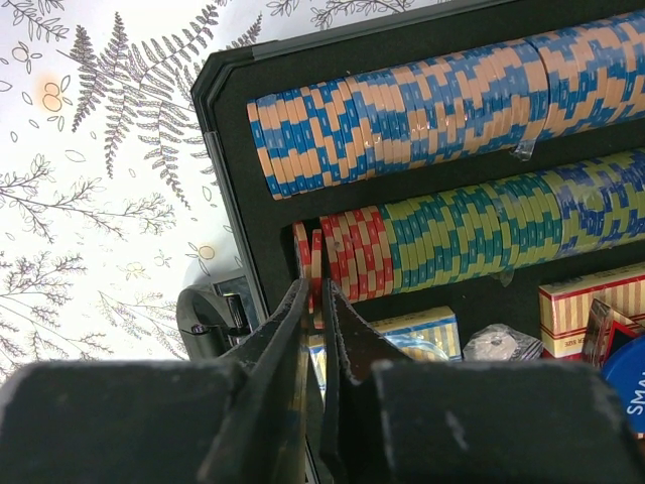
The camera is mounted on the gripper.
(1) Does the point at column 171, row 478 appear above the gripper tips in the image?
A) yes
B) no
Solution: B)
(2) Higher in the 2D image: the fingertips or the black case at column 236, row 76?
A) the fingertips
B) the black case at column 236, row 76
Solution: B)
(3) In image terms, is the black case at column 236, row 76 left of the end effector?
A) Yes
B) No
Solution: A)
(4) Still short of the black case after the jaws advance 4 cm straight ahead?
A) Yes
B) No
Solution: A)
